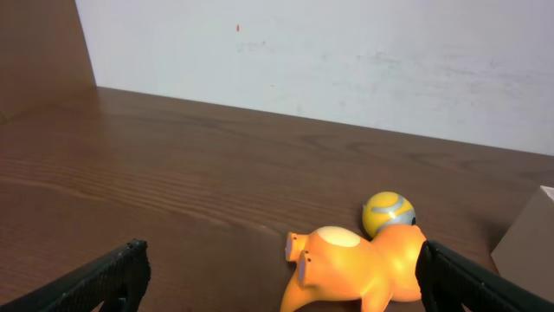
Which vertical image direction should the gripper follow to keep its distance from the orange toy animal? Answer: up
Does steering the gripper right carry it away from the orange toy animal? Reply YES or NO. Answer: NO
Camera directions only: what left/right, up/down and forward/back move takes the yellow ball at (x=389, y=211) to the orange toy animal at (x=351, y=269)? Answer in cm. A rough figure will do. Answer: left 6 centimeters, down 3 centimeters, back 8 centimeters
